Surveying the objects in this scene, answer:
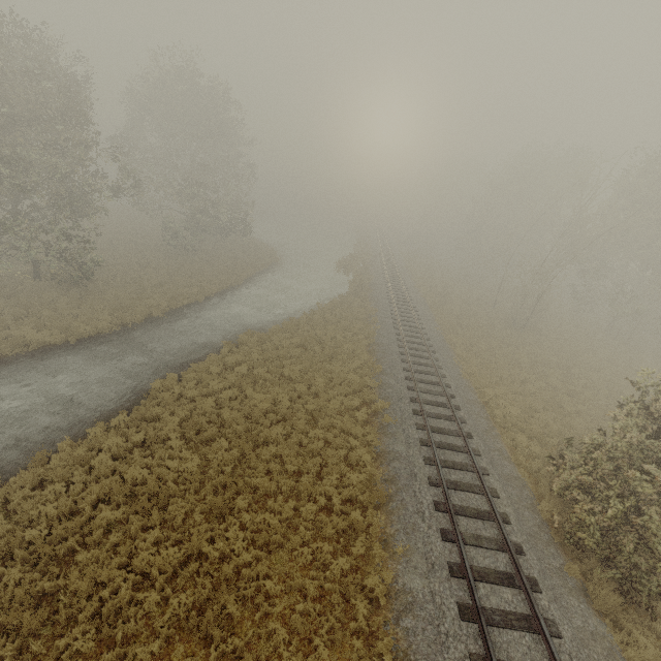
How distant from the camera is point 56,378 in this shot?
15.1m

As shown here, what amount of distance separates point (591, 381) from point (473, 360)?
8.35 metres

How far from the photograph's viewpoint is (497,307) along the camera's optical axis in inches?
1371

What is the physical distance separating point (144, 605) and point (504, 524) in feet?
34.2

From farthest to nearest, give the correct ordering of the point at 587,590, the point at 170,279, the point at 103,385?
the point at 170,279 > the point at 103,385 > the point at 587,590

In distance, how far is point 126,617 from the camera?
7.64 metres

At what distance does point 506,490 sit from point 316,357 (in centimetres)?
1119

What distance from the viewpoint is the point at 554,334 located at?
2941 cm

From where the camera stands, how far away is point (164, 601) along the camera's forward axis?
8.11m

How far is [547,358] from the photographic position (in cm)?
2477

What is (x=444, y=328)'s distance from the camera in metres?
27.0

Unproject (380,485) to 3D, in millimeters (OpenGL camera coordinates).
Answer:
(1787, -5545, -11789)

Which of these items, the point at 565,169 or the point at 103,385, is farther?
the point at 565,169

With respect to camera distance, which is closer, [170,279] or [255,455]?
[255,455]

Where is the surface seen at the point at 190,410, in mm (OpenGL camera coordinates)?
(-6011, -3438, -14195)

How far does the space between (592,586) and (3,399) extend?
21.7 metres

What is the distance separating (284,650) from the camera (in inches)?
300

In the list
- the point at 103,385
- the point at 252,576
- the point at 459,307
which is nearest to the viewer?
the point at 252,576

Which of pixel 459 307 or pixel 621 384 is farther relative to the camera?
pixel 459 307

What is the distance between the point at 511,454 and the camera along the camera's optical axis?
47.8ft

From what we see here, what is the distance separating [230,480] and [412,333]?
56.0ft
